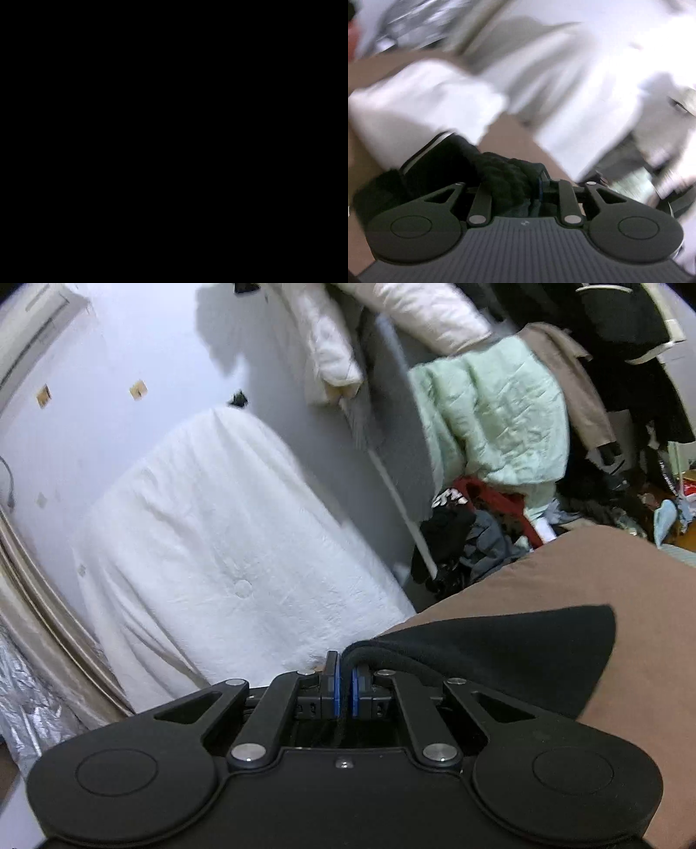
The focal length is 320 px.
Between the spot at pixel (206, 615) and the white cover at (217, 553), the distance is 14.0 centimeters.
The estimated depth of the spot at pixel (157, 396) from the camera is 87.8 centimeters.
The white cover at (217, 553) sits 68.4 centimeters from the camera.
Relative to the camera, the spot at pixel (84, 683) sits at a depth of 95.4 centimeters.
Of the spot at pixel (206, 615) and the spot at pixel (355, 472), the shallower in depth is the spot at pixel (206, 615).
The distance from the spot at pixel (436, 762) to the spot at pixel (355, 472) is 95.1 centimeters.
